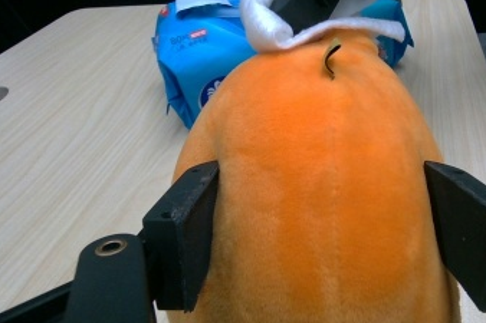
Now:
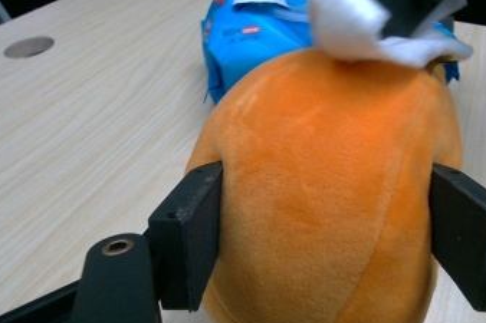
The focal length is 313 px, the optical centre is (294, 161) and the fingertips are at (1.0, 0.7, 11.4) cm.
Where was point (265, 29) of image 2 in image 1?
[212, 30]
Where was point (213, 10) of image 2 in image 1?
[159, 23]
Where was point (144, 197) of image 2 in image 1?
[122, 220]
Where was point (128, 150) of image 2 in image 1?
[100, 177]
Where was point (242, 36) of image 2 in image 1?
[190, 41]
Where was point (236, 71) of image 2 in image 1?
[192, 76]
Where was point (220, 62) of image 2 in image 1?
[174, 70]
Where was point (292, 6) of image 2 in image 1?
[235, 3]
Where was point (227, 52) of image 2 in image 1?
[179, 59]
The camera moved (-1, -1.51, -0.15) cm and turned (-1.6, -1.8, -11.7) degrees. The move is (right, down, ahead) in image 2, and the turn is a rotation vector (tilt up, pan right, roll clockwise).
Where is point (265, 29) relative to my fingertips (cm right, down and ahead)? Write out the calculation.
In image 1: (212, 30)
Lens distortion: small
With the camera's turn undone = (212, 30) rotated by (1.6, 1.8, 11.7) degrees = (251, 7)
Disparity in y = 7 − 29 = -22 px
Pixels from centre = 7 − 161 = -154 px
Depth = (focal length × move down − pixels from centre × move ahead) / disparity = (313 × (-1.51) − (-154) × (-0.15)) / (-22) = (-472.63 − 23.1) / (-22) = -495.73 / (-22) = 22.5 cm
Right of the camera = (x − centre x) × depth / focal length = (265 − 294) × 22.5 / 313 = -2.1 cm
Down from the camera = (y − centre y) × depth / focal length = (29 − 161) × 22.5 / 313 = -9.5 cm
From the fingertips = (right, down, depth) − fingertips = (-2.1, -9.5, 22.5) − (1.0, 0.7, 11.4) = (-3.1, -10.2, 11.1) cm
Would closing now pinch that exact spot? no
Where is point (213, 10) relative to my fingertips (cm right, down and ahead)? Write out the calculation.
In image 1: (159, 23)
Lens distortion: small
With the camera's turn undone = (159, 23) rotated by (1.6, 1.8, 11.7) degrees = (200, -10)
Disparity in y = -10 − 10 = -20 px
Pixels from centre = -10 − 161 = -171 px
Depth = (focal length × move down − pixels from centre × move ahead) / disparity = (313 × (-1.51) − (-171) × (-0.15)) / (-20) = (-472.63 − 25.65) / (-20) = -498.28 / (-20) = 24.9 cm
Right of the camera = (x − centre x) × depth / focal length = (213 − 294) × 24.9 / 313 = -6.4 cm
Down from the camera = (y − centre y) × depth / focal length = (10 − 161) × 24.9 / 313 = -12.0 cm
From the fingertips = (right, down, depth) − fingertips = (-6.4, -12.0, 24.9) − (1.0, 0.7, 11.4) = (-7.4, -12.7, 13.5) cm
Would closing now pinch that exact spot? no
